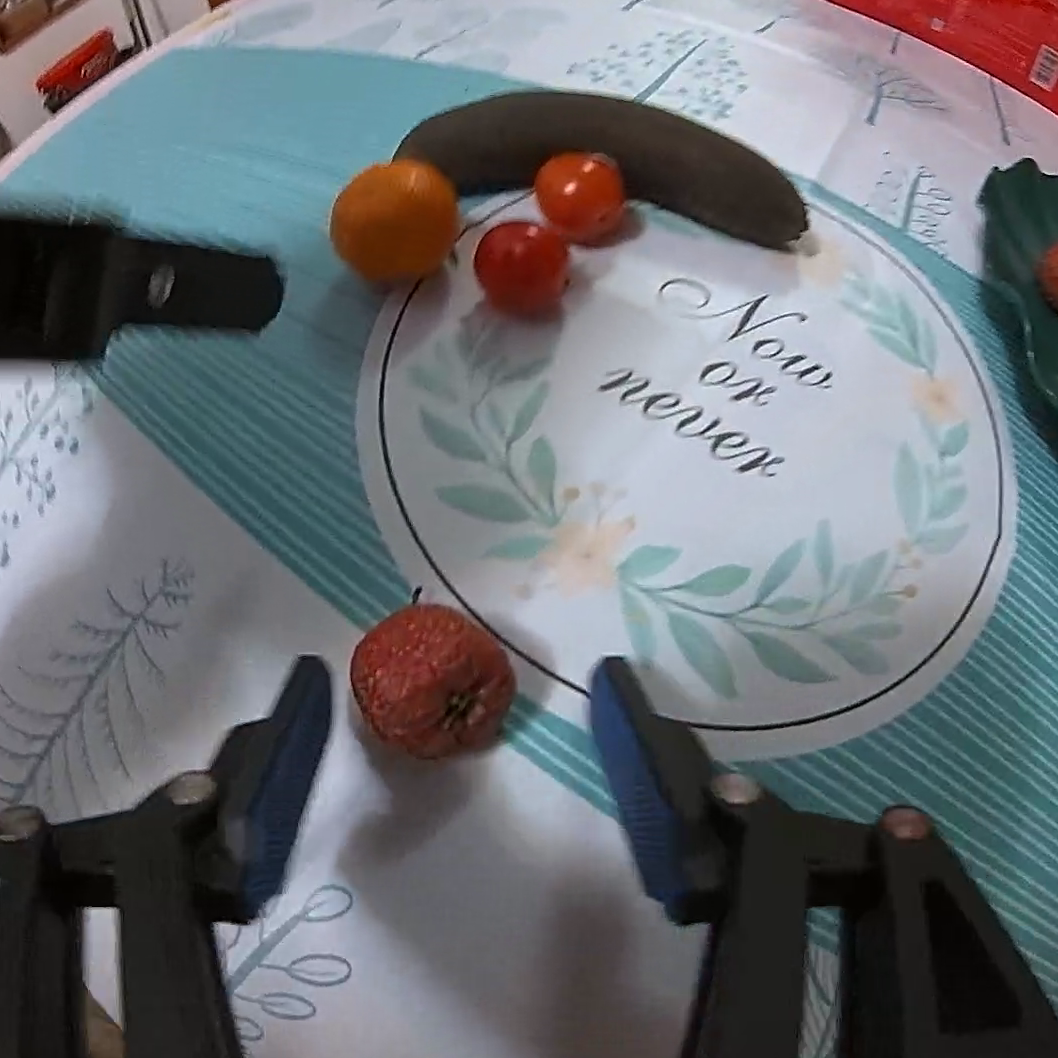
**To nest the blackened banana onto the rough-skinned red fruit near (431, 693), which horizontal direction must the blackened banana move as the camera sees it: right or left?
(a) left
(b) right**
(a) left

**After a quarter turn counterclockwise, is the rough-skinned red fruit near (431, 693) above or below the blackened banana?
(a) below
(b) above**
(a) below

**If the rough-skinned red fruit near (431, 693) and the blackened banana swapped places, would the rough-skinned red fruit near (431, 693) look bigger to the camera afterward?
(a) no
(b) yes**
(a) no

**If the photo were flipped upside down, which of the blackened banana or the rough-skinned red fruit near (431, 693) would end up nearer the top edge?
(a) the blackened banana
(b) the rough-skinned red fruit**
(b) the rough-skinned red fruit

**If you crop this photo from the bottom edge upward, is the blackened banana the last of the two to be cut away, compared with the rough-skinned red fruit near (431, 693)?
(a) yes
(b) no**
(a) yes

